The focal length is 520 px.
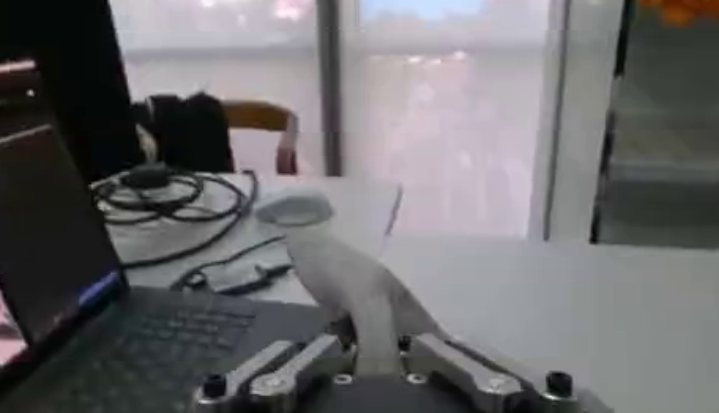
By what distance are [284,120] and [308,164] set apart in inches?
12.40

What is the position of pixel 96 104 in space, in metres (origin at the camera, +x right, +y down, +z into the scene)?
(-0.300, -0.116, 0.580)

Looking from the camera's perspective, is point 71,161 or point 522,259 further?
point 522,259

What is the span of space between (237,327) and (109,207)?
373 mm

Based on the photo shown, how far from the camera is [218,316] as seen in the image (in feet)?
1.532

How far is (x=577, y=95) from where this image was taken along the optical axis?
1321 millimetres

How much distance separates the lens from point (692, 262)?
0.562 meters

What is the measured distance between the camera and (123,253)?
610mm

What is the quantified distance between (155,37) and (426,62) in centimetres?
99.6

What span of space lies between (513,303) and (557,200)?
1.084m

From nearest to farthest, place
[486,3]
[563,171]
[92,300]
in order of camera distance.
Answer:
[92,300] → [563,171] → [486,3]

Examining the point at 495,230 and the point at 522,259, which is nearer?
the point at 522,259

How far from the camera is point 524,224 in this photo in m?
1.794

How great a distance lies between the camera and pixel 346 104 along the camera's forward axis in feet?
5.904

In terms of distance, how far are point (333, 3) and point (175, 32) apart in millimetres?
604

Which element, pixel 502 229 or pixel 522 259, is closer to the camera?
pixel 522 259

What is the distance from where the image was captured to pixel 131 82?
1949mm

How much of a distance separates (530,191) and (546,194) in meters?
0.161

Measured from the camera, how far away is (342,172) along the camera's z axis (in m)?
1.888

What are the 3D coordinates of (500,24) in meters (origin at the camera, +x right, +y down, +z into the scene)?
(0.431, -0.558, 1.601)

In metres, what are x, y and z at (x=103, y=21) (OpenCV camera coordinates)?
(-0.293, -0.212, 0.578)

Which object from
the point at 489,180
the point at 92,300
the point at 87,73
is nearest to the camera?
the point at 92,300

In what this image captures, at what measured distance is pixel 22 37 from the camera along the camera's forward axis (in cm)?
50.0
